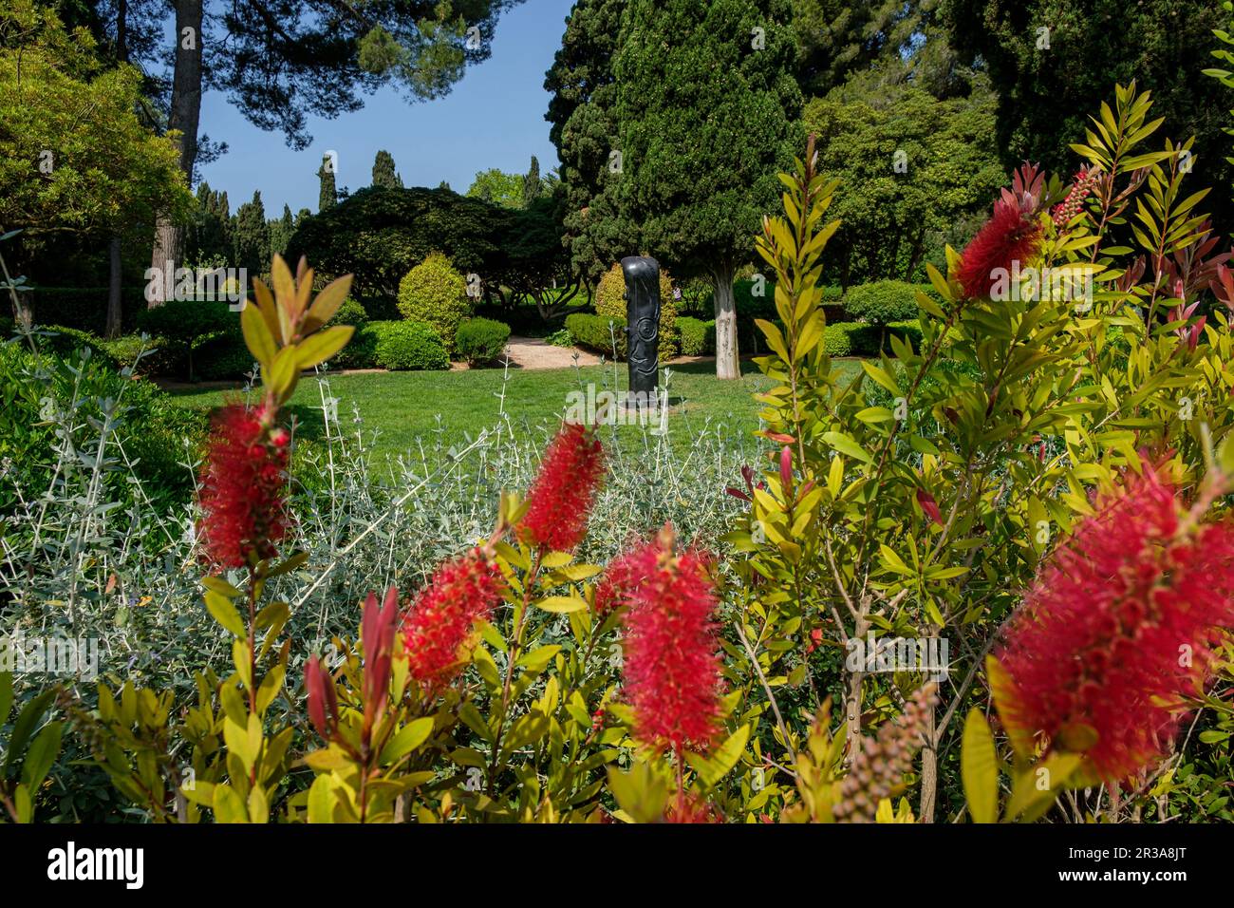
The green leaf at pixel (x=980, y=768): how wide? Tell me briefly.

Around 0.014 m, I'd say.

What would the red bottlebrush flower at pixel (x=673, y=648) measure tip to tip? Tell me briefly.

0.096 m, roughly.

